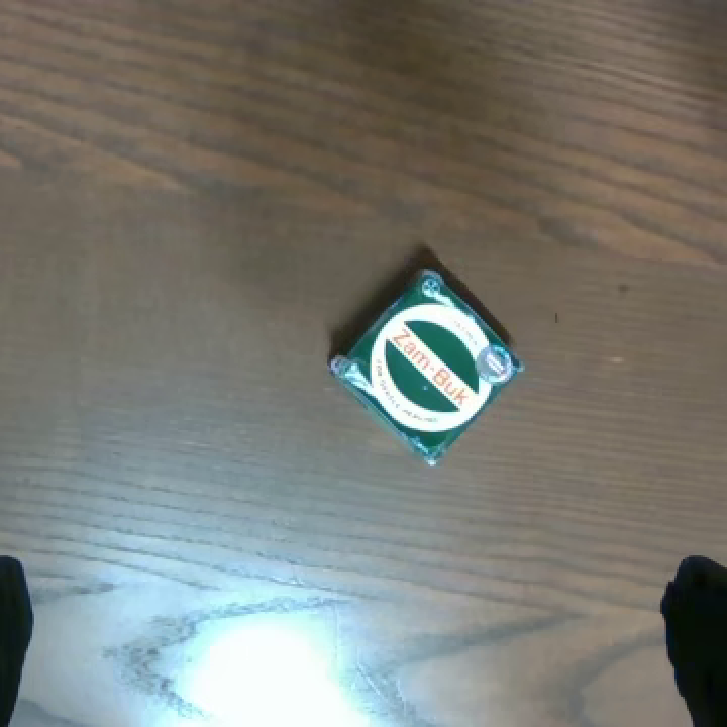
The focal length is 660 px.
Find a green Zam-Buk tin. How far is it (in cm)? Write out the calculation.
Location: (431, 364)
Endpoints: (379, 416), (477, 318)
Size in the image = √((477 - 379)² + (416 - 318)²) = 139 px
Physical size ≈ 6.2 cm
Distance from the camera = focal length · physical size / size in the image = 660 · 6.2 / 139 = 29.4 cm
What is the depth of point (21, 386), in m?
0.292
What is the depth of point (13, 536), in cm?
29.2
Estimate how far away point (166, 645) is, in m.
0.300
